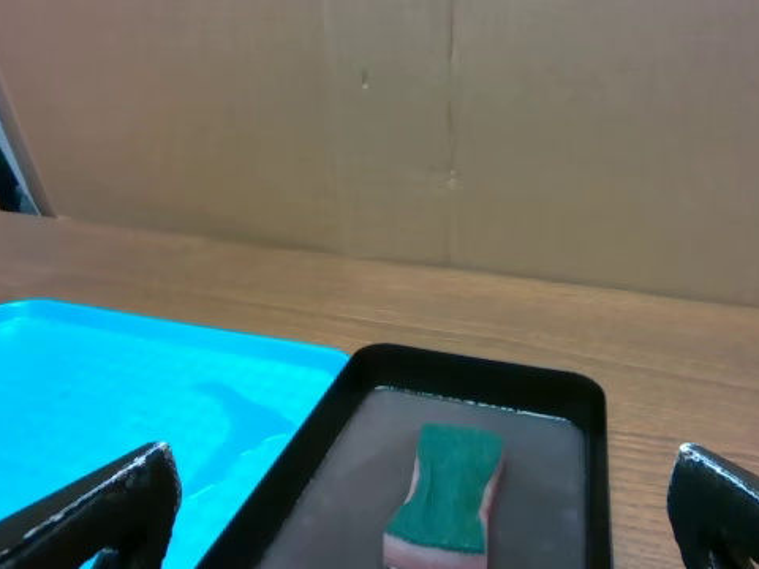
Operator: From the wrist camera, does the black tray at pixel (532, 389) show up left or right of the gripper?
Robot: That's right.
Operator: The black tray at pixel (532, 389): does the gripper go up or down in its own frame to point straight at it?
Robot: Go down.
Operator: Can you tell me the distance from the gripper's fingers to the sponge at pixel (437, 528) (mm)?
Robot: Approximately 192 millimeters.
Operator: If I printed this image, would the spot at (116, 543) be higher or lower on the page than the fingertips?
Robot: In the image, the spot at (116, 543) appears lower than the fingertips.
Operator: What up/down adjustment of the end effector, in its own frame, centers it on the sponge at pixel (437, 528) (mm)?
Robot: It's 154 millimeters down in the gripper's frame.
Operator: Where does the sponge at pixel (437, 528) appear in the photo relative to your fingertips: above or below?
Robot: In the photo, the sponge at pixel (437, 528) is below the fingertips.
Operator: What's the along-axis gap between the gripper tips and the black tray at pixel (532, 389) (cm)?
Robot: Roughly 24.3 centimeters.
